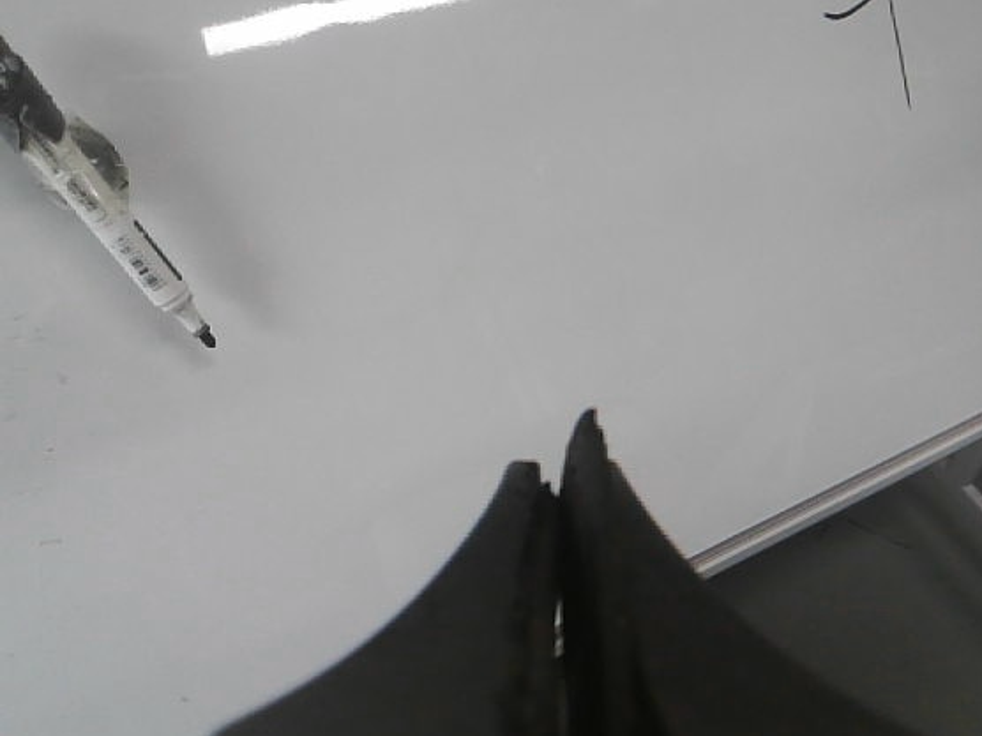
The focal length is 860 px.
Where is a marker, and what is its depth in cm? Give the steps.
Pixel: (67, 154)
Edge pixels: (79, 218), (126, 175)
Size in pixels = sqrt((126 - 79)^2 + (218 - 175)^2) = 64 px
Real size: about 2.3 cm
Depth = focal length * real size / size in pixels = 860 * 2.3 / 64 = 30.9 cm
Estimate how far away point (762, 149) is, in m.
0.453
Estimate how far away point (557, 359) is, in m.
0.436
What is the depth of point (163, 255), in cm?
33.9
